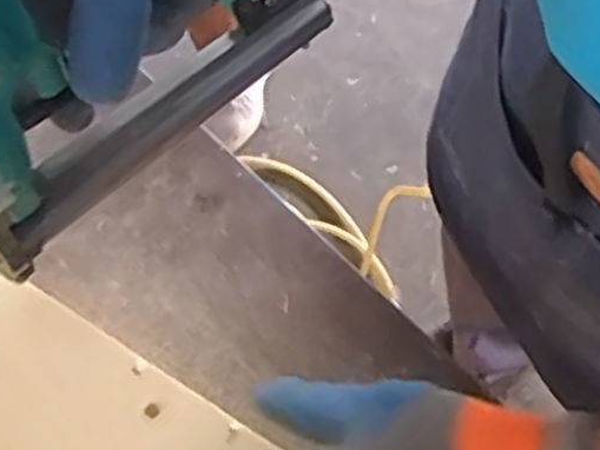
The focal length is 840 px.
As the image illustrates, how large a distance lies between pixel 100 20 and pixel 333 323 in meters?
0.280

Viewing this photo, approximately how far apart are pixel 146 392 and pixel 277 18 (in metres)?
0.199

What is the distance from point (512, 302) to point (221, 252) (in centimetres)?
21.5

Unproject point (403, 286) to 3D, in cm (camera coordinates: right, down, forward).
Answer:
(17.4, 9.6, 135.7)

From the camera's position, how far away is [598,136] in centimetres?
37.5

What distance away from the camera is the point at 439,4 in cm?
161.3

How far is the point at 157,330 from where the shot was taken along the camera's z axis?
1.854ft

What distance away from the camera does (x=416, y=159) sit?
4.833ft

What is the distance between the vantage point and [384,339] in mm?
558

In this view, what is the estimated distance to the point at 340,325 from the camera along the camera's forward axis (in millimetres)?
562

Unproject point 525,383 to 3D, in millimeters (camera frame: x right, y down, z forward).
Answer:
(350, 241, 1280)

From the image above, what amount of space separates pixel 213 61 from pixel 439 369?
0.240 m

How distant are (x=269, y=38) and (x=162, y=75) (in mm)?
64

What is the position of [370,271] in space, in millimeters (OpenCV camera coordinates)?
(121, 70, 1352)

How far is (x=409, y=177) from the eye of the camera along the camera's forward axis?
58.00 inches

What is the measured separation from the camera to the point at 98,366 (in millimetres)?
425

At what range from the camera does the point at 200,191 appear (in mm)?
608
